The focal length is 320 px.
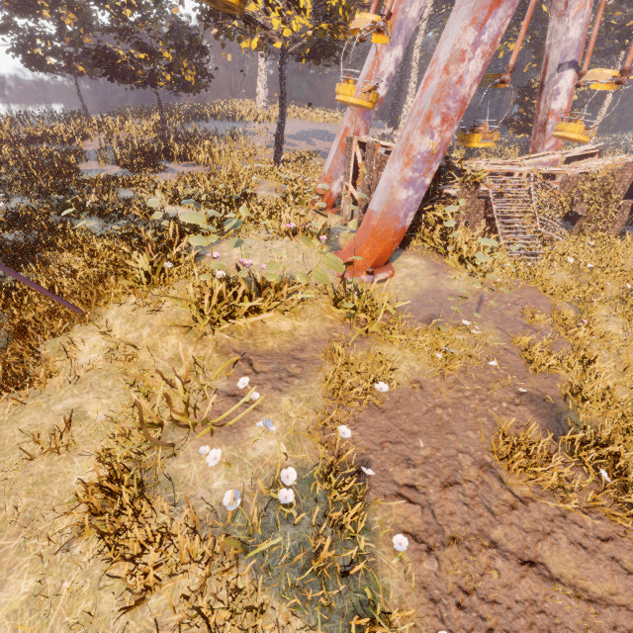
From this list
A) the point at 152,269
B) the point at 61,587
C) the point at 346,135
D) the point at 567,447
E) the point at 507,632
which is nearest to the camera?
the point at 507,632

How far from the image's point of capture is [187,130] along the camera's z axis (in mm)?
31953

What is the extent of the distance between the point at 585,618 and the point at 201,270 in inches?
398

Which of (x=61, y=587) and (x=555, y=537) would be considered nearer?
(x=61, y=587)

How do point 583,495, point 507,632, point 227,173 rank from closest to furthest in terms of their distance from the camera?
point 507,632, point 583,495, point 227,173

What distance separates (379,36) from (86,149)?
2603 centimetres

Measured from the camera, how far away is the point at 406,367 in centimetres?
707

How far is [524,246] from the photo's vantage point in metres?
12.8

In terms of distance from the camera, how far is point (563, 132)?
14898 mm

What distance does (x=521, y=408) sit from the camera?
250 inches

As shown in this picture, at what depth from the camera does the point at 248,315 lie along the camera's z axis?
803 cm

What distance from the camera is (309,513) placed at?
3994 millimetres

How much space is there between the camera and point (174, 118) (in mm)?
36594

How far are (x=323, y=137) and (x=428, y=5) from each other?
2411 centimetres

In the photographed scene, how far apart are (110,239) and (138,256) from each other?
191 inches

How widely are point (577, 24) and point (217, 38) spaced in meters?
20.6

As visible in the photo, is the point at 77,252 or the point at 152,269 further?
the point at 77,252

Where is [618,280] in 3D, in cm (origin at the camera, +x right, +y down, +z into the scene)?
(1178, -141, 1234)

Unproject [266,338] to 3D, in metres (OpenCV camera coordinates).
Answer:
(-1.31, 0.58, 8.30)

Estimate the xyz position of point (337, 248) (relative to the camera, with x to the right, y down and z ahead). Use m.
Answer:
(0.87, -2.78, 13.00)

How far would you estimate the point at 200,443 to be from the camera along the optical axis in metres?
5.04

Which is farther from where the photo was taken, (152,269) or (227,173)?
(227,173)

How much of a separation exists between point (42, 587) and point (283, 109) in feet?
87.2
